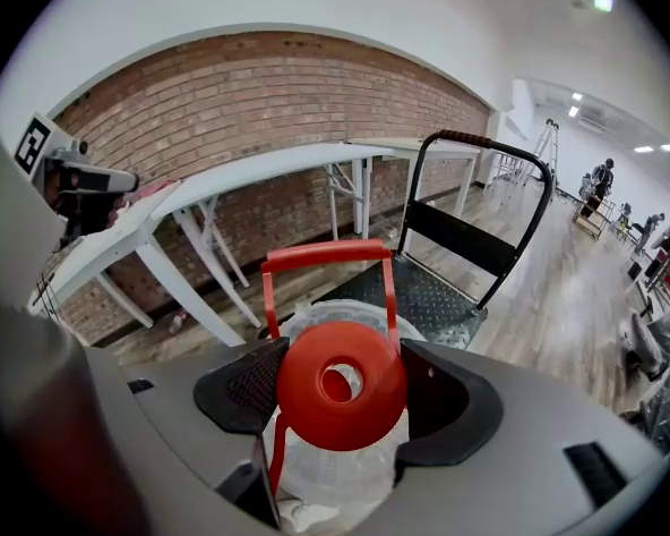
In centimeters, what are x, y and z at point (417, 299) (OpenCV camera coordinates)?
(37.5, 14.9, 73.2)

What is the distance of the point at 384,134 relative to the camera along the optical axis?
1.068m

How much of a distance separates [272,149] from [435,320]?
1.195m

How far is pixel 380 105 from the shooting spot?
0.911 m

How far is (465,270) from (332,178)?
1.107 meters

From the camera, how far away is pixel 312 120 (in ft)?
2.645

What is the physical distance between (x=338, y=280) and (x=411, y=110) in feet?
5.014

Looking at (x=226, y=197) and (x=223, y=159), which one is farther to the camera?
(x=226, y=197)

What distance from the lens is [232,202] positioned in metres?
0.872

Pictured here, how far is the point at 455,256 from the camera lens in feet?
3.773

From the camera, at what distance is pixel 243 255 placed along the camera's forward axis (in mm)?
1100

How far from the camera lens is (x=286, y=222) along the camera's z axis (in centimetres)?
113.2

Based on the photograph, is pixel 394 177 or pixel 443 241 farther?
pixel 394 177

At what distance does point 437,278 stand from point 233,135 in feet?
4.242

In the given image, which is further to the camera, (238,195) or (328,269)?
(328,269)

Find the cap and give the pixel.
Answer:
(341, 385)

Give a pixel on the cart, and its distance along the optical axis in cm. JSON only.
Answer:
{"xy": [431, 300], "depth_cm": 71.7}

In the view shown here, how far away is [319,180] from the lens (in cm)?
106.8

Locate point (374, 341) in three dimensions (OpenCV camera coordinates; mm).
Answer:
(19, 37, 82)
